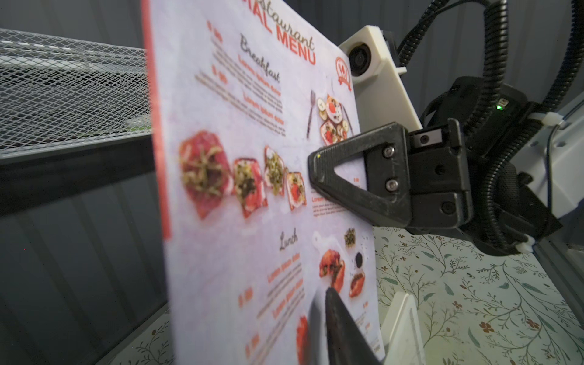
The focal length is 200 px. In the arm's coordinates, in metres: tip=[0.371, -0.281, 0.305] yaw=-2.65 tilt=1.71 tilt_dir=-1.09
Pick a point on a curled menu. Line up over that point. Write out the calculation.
Curled menu: at (252, 96)
Spot straight below the gripper: (292, 297)
Error right in the image ≈ -0.006 m
Error up in the image ≈ 0.010 m
Image right, in the arm's axes = (cos(yaw), sin(yaw)) = (cos(-2.65), sin(-2.65)) = (-0.882, -0.472)
Image up, in the arm's axes = (-sin(yaw), cos(yaw)) = (0.472, -0.882)
Move = error right · image right + error up · image up = -0.006 · (-0.882, -0.472) + 0.010 · (0.472, -0.882) = (0.010, -0.006) m
Target = tip + move = (0.371, -0.281) + (0.010, -0.006) = (0.381, -0.287) m
Length of the move = √(0.010² + (-0.006)²) = 0.012 m
Lined up already (within 0.02 m)? 0.012 < 0.02, so yes
